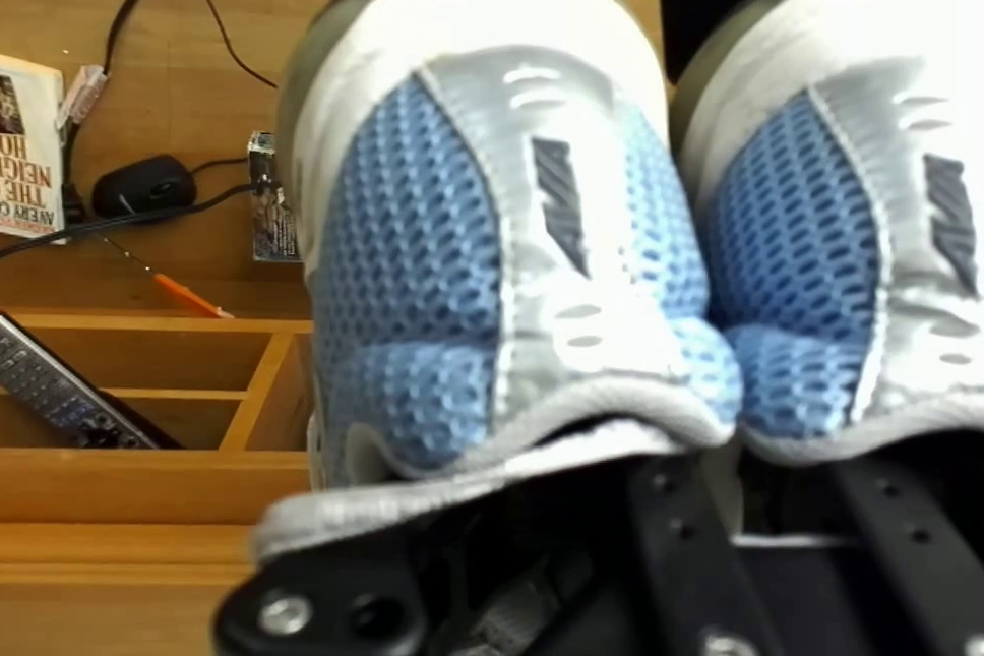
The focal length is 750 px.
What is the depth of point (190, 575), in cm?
40.9
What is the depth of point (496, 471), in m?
0.090
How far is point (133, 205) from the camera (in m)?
0.718
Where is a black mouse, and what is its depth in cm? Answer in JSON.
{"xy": [146, 186], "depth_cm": 70.7}
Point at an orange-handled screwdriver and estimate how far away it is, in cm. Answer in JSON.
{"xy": [178, 291], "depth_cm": 79.2}
